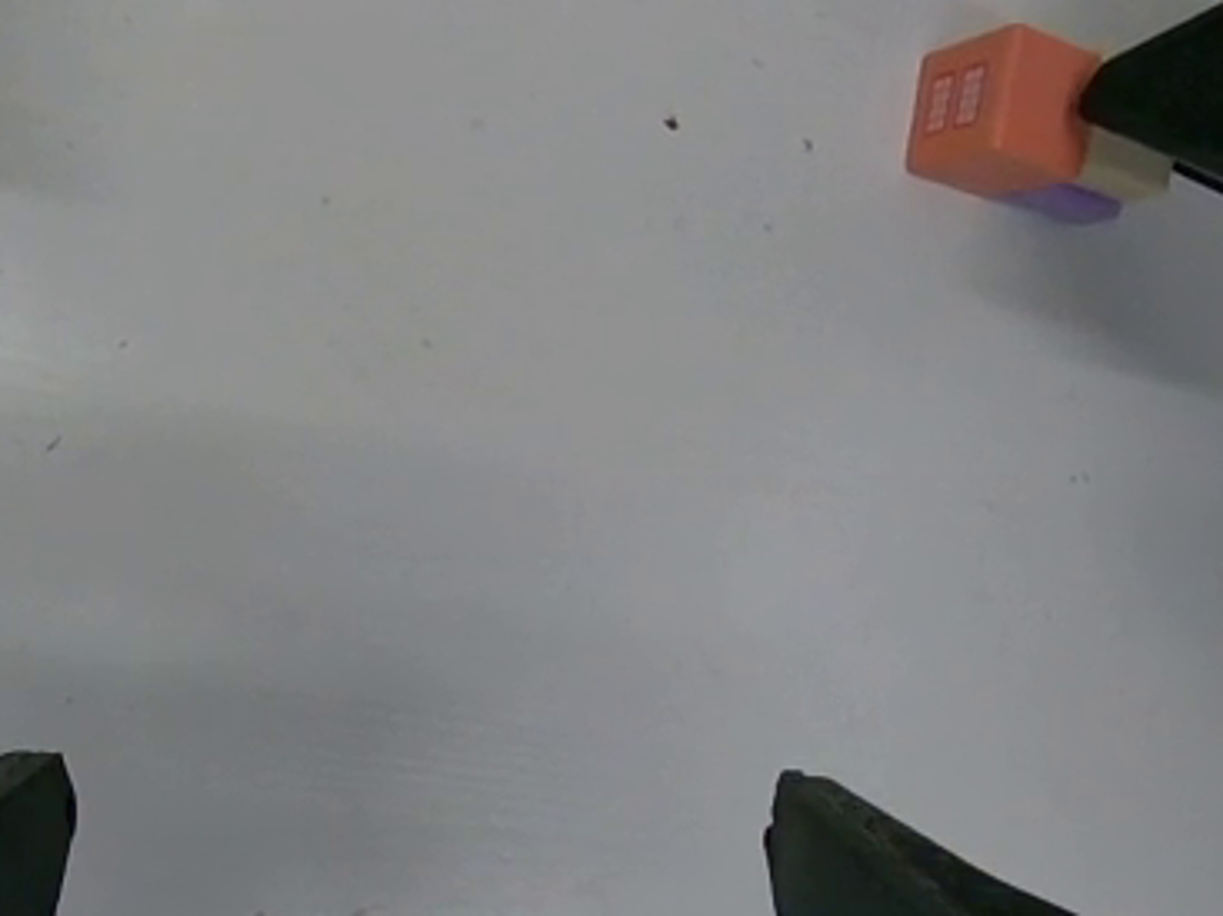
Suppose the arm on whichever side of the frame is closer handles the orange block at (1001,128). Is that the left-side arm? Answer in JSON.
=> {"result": "no"}
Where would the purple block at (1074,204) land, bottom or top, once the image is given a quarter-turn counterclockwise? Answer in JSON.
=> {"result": "top"}
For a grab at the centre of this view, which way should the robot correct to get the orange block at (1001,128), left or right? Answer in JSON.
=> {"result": "right"}
